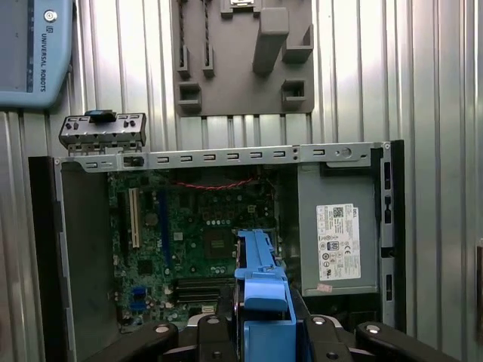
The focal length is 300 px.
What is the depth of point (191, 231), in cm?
44.2
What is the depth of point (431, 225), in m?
0.467
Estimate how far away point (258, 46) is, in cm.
34.8
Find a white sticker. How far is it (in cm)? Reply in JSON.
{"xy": [337, 220], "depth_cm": 30.2}
